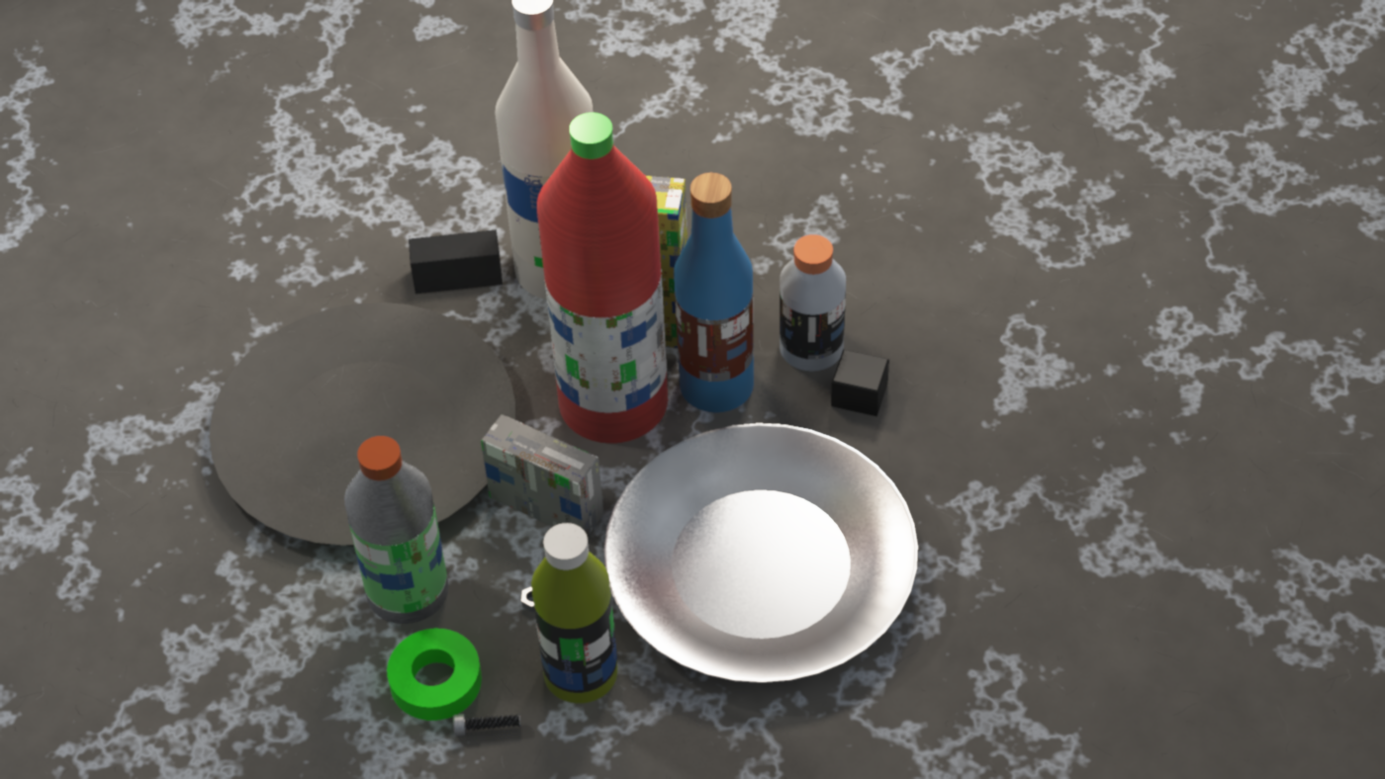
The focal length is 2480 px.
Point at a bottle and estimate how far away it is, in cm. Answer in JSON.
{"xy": [603, 288], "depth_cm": 181.3}
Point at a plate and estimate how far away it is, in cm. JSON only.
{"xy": [347, 398], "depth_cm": 199.1}
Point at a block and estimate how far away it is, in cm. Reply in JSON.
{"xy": [860, 383], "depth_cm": 195.0}
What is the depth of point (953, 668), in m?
1.824
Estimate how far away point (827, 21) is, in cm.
225.3
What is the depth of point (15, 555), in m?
1.910
